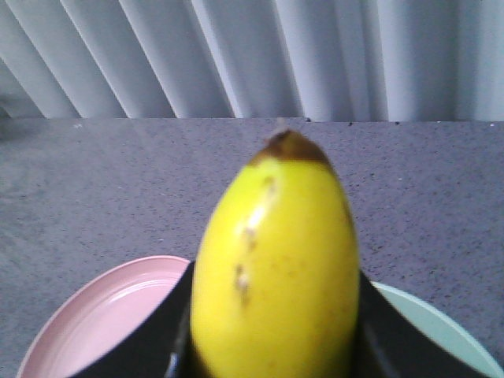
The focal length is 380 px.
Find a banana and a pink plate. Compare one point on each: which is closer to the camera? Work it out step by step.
Banana: pixel (276, 297), depth ≈ 6.8 cm
Pink plate: pixel (113, 305), depth ≈ 41.7 cm
Comparison: 6.8 < 41.7
Answer: banana
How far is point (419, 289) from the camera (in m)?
0.33
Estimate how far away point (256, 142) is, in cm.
59.2
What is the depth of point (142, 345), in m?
0.07
